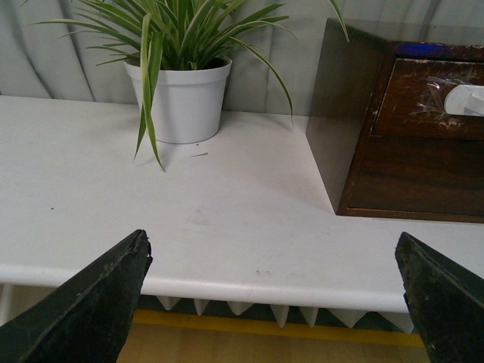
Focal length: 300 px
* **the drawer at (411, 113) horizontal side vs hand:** Right
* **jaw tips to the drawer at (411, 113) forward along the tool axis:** 9.3 in
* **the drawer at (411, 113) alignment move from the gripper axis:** Right by 6.7 in, down by 0.9 in
